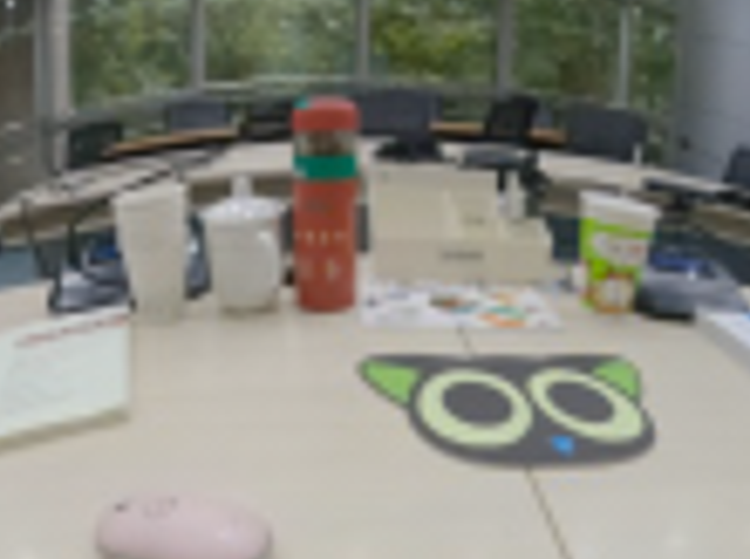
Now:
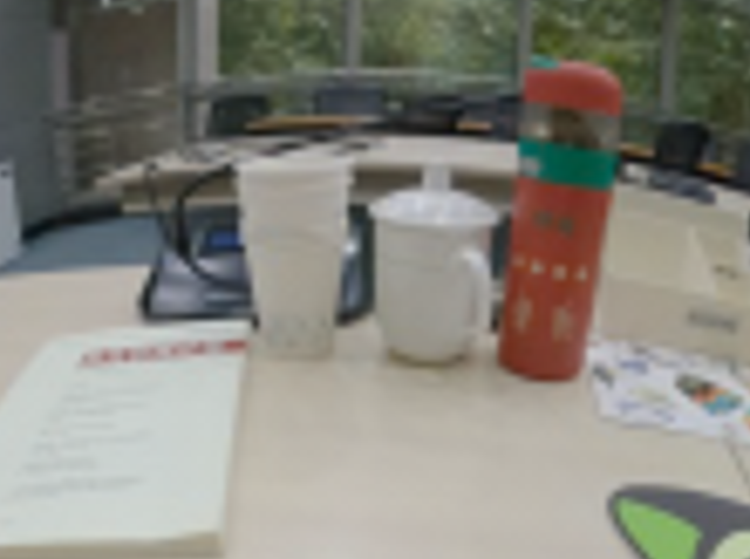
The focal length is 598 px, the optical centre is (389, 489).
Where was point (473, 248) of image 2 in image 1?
[266, 231]
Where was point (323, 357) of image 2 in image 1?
[181, 319]
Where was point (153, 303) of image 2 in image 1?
[58, 302]
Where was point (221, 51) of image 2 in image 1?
[73, 78]
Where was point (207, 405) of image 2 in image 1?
[109, 352]
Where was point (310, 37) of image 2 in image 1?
[158, 53]
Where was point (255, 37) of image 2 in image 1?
[105, 59]
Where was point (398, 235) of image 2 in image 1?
[220, 231]
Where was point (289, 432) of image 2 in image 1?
[162, 360]
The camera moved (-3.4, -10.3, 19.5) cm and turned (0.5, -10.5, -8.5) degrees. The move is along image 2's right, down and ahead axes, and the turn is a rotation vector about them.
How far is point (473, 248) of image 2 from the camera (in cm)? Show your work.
In image 1: (266, 231)
Lens distortion: too large to triangulate
Estimated depth ≈ 35.5 cm
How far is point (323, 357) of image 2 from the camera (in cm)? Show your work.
In image 1: (181, 319)
Lens distortion: too large to triangulate
Estimated depth ≈ 42.3 cm
